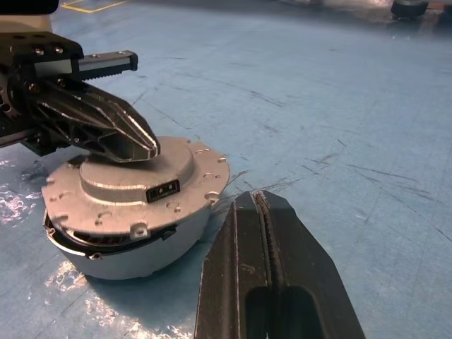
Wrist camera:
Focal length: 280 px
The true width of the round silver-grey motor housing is 2.3in.
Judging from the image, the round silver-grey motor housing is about 3.7in long.
